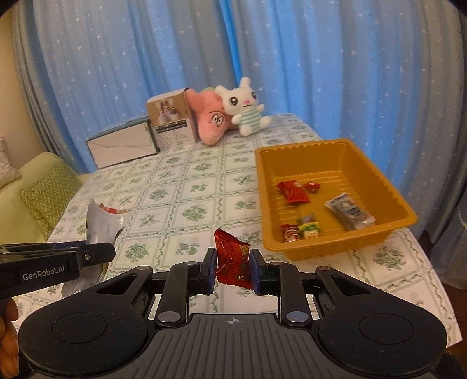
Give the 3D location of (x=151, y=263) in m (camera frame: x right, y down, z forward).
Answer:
(-0.134, 0.103, 0.335)

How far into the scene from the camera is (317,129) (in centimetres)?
88.1

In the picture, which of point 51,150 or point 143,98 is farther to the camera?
point 51,150

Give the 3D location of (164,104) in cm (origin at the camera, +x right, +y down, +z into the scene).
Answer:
(-21.7, -31.3, 62.7)

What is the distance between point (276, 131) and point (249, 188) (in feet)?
1.01

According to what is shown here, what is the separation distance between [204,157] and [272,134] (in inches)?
8.78

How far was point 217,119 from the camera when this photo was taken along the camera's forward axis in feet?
2.18

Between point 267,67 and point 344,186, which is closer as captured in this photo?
point 344,186

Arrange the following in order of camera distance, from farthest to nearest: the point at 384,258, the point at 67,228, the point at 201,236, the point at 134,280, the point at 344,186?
the point at 67,228, the point at 344,186, the point at 201,236, the point at 384,258, the point at 134,280

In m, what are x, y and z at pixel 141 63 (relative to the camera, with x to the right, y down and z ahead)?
(-0.439, -0.667, 0.833)

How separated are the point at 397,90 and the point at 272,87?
0.57 m

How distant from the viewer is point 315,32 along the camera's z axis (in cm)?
61.1

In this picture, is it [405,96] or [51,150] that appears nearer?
[405,96]

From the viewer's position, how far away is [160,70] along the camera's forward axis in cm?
84.1

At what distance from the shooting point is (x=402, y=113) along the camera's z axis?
0.71 metres

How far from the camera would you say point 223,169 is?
0.53 metres

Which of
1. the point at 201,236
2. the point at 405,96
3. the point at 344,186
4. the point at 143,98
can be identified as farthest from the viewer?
the point at 143,98

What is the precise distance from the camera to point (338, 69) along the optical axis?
2.250 feet

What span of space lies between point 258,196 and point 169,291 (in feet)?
1.19

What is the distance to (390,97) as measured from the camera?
68.2cm

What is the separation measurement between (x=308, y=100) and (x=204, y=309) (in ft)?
2.85

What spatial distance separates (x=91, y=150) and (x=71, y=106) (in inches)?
29.24

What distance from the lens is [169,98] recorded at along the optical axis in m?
0.62
